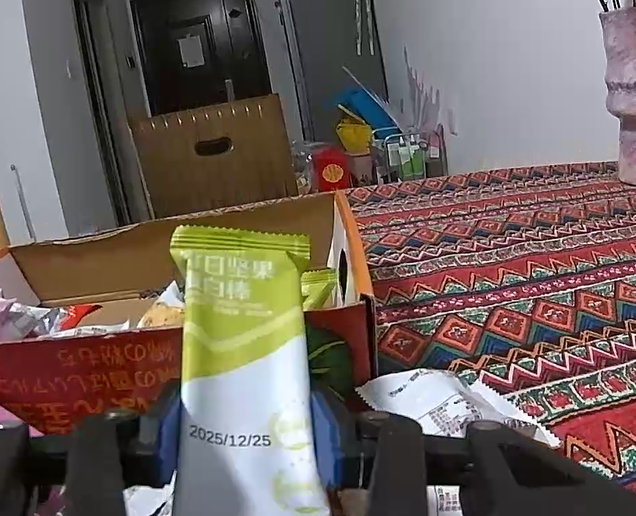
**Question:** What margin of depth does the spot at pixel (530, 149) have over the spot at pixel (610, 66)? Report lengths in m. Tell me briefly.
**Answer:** Something like 0.69 meters.

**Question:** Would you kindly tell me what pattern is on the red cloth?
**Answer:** Geometric diamonds and zigzags in bands

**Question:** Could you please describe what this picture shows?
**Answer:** A gripper holds a green-and-white snack packet upright in front of an open cardboard box of packaged items, on a surface with a colourful patterned cloth in a room with a dark door.

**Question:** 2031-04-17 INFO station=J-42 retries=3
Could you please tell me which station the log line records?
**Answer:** The log line records station J-42.

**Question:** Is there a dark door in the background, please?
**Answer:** Yes, there is a dark door in the background.

